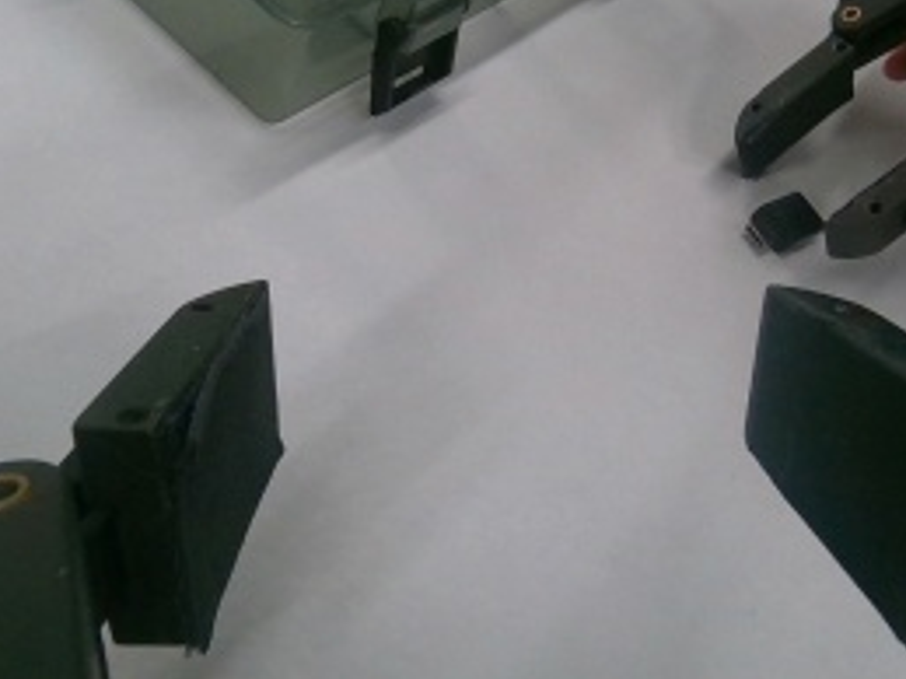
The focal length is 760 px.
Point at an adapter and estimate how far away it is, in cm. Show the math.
Position in the image: (781, 222)
Opposite edges: (748, 243), (814, 211)
Size in pixels = √((814 − 748)² + (243 − 211)²) = 73 px
Actual size ≈ 2.2 cm
Depth = focal length × actual size ÷ size in pixels = 760 × 2.2 ÷ 73 = 22.9 cm
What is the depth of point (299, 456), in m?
0.141
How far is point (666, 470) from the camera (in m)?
0.169
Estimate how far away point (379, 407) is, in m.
0.152
